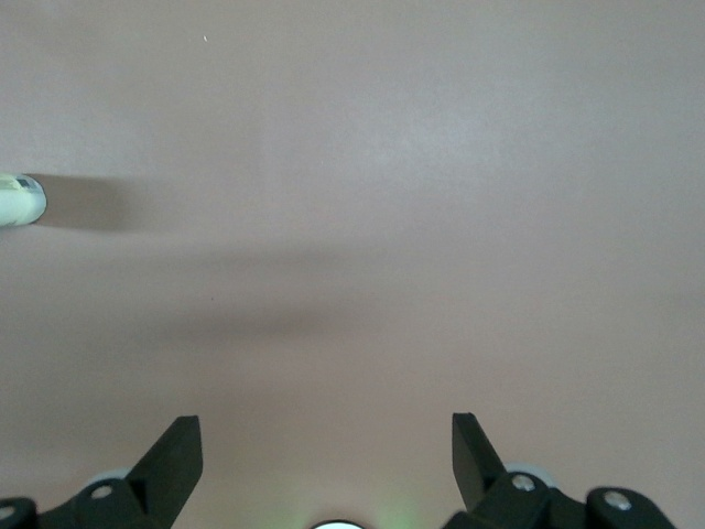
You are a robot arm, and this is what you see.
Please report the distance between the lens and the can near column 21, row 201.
approx. 55.9 cm
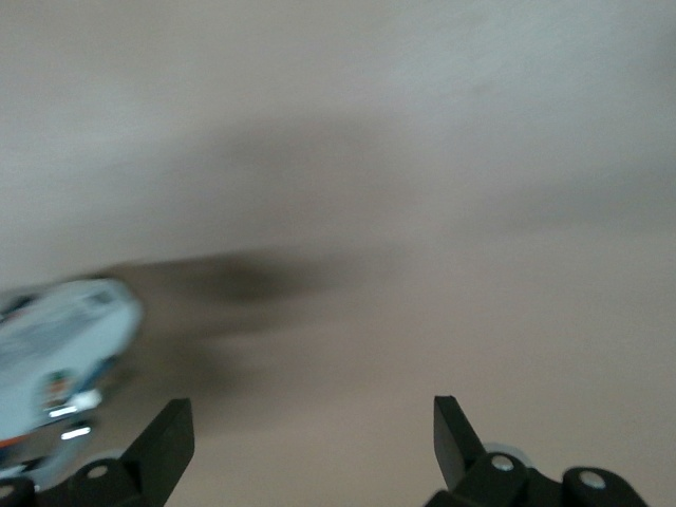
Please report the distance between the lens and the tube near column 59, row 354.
approx. 27.2 cm
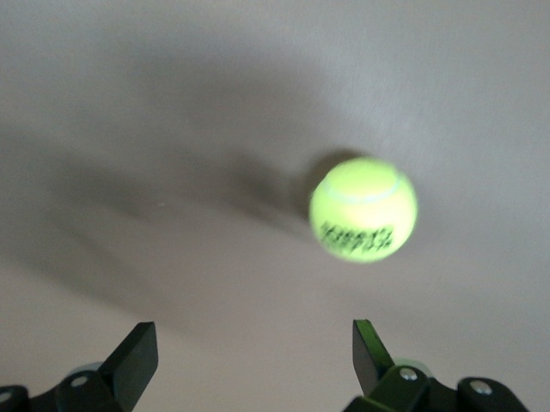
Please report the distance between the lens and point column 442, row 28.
approx. 20.8 cm
